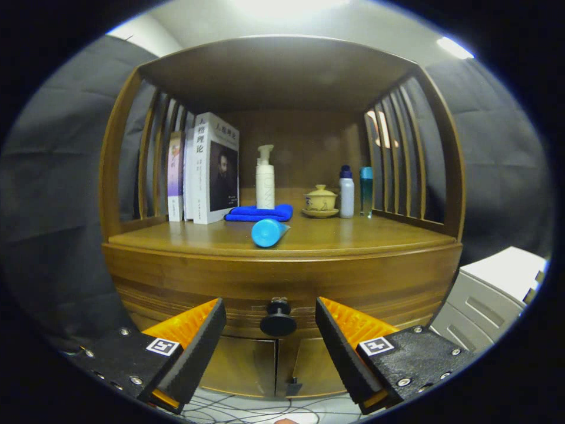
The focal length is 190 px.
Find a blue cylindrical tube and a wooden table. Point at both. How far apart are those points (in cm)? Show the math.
Blue cylindrical tube: pixel (268, 232), depth ≈ 20.6 cm
Wooden table: pixel (359, 238), depth ≈ 24.1 cm
Difference in the image plane ≈ 12.3 cm
Depth difference = 24.1 - 20.6 = 3.5 cm
Distance = √(difference in the image plane² + depth difference²) = √(12.3² + 3.5²) = 12.8 cm
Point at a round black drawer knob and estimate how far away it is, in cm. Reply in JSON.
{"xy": [278, 321], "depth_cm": 15.6}
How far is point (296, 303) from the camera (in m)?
0.20
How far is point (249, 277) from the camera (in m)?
0.20
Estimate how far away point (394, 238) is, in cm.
22.6
